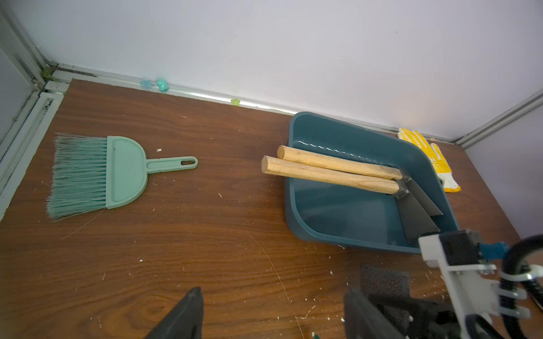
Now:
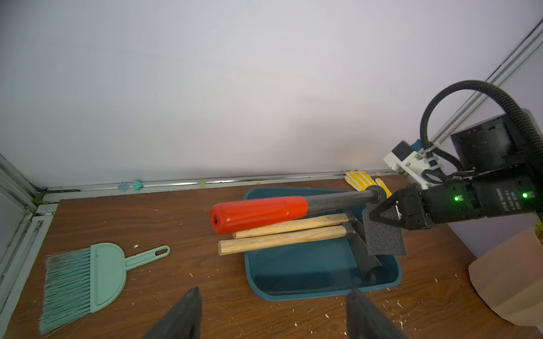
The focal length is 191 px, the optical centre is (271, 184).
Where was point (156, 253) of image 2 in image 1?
[182, 163]
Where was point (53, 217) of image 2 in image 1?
[63, 97]
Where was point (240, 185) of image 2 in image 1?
[280, 113]
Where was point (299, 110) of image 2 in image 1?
[384, 15]
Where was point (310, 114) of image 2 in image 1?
[396, 27]
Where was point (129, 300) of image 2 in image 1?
[150, 205]
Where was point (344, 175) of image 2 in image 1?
[395, 131]
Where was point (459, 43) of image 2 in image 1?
out of view
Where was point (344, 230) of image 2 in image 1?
[396, 186]
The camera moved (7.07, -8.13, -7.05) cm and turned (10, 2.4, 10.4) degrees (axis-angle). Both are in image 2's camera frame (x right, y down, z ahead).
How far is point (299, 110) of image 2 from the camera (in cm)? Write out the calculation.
Same point in image 1: (384, 15)
Lens distortion: small, but non-square pixels can throw off triangulation
Estimated depth ≈ 46.9 cm
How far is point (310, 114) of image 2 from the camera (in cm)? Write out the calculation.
Same point in image 1: (396, 27)
Lens distortion: small, but non-square pixels can throw off triangulation
Estimated depth ≈ 48.7 cm
